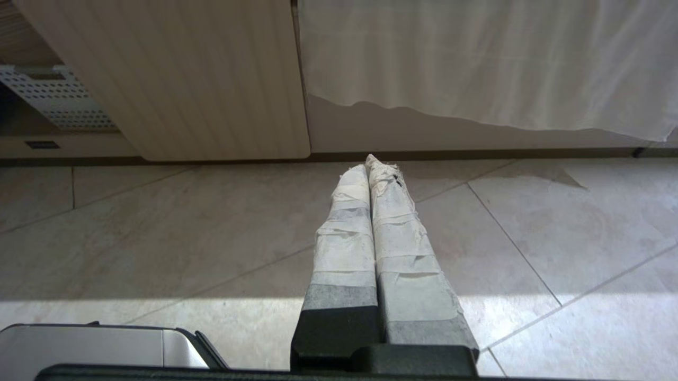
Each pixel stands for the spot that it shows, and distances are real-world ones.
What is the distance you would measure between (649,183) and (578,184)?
0.174m

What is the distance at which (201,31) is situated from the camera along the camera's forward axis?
53.5 centimetres

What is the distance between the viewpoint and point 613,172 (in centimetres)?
81.7

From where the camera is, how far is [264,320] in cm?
66.2

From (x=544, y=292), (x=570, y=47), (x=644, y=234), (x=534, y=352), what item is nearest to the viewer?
(x=570, y=47)

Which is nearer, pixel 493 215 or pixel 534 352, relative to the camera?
pixel 534 352

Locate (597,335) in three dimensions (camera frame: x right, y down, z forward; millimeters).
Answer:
(489, 265, 630)

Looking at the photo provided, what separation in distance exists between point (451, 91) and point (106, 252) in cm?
80.8

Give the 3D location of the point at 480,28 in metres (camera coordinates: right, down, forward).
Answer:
(0.226, -0.265, 0.533)

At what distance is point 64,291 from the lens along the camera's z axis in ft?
2.325

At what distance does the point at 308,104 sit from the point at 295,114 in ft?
0.113

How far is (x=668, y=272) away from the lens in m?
0.690

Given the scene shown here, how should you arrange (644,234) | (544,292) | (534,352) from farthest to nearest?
1. (644,234)
2. (544,292)
3. (534,352)

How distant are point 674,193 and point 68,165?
1505 millimetres

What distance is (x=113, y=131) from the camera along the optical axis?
2.635 feet

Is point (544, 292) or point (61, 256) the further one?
point (61, 256)

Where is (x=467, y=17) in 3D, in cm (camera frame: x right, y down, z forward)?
(20.1, -27.5, 51.9)

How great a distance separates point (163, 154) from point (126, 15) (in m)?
0.356

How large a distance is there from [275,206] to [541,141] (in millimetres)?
638

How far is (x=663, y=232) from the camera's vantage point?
2.416 ft

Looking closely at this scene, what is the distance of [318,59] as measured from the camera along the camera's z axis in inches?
22.92

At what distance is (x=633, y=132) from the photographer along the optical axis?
732 mm

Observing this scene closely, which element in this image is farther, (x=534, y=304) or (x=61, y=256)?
(x=61, y=256)
